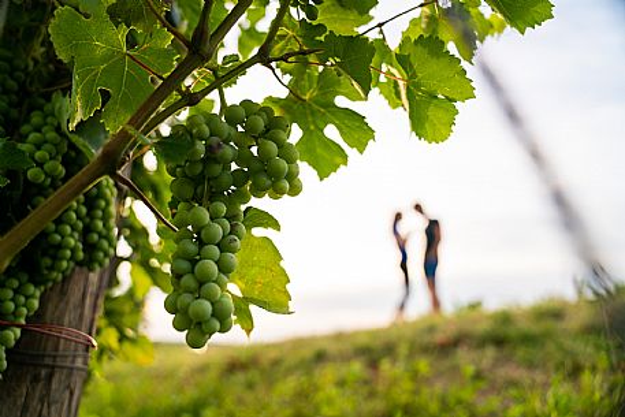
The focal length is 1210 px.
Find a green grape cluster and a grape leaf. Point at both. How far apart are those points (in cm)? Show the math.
Green grape cluster: at (220, 207), depth ≈ 86.0 cm
Grape leaf: at (107, 64), depth ≈ 90.9 cm
Offset in the image plane ≈ 13.9 cm
Depth offset = 90.9 - 86.0 = 4.9 cm
Straight-line distance = sqrt(offset in the image plane^2 + depth offset^2) = sqrt(13.9^2 + 4.9^2) = 14.7 cm
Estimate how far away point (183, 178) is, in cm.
87.1
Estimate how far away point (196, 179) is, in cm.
87.2
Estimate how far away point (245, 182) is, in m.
0.880
